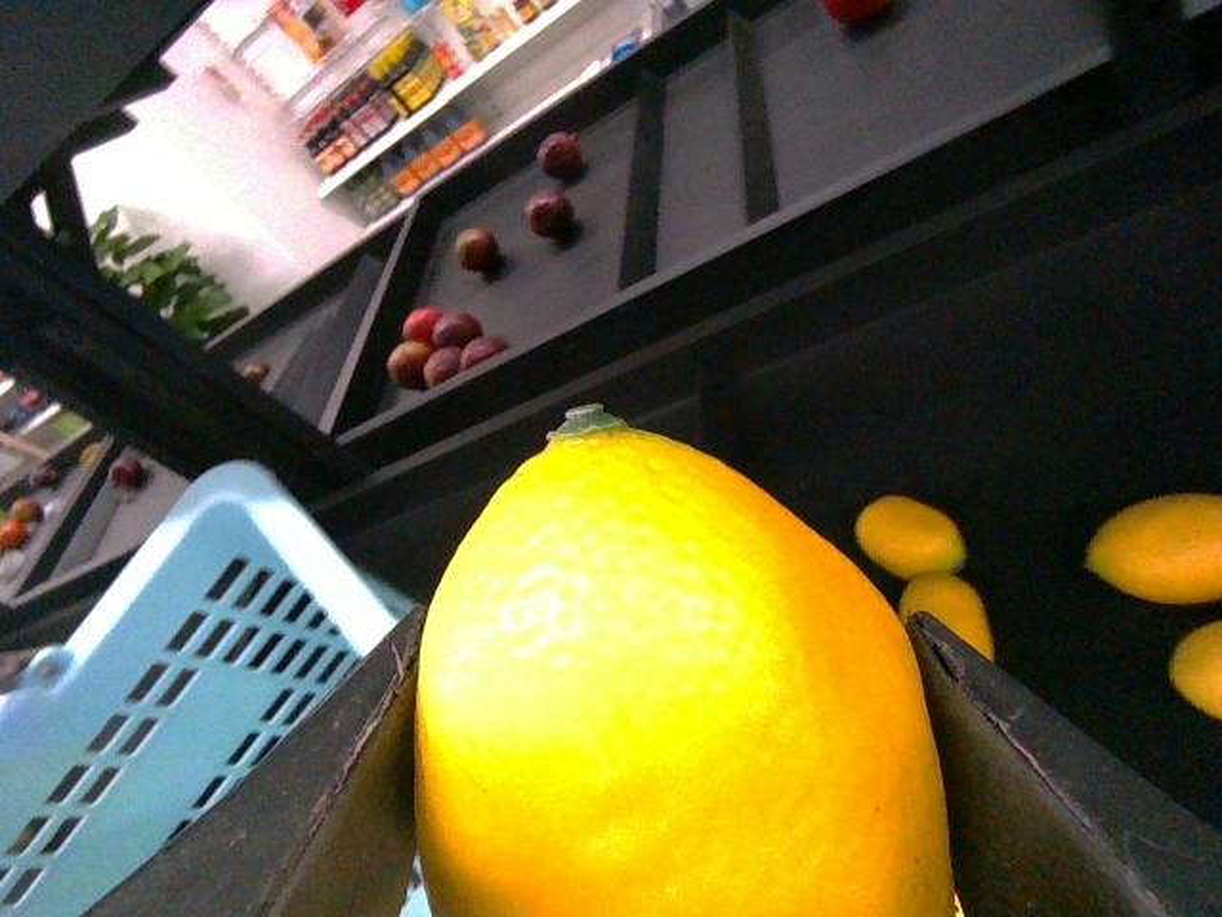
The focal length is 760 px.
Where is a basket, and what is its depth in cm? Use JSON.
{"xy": [235, 619], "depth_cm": 35.9}
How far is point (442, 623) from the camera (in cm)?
8.3
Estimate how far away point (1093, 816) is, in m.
0.065
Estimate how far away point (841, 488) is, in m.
0.641
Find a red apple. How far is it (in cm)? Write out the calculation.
Location: (405, 363)
Opposite edges: (401, 386), (414, 340)
Span in pixels = sqrt((414 - 401)^2 + (386 - 340)^2) = 48 px
Real span: about 7.3 cm
Depth = focal length * real span / span in pixels = 760 * 7.3 / 48 = 115.6 cm
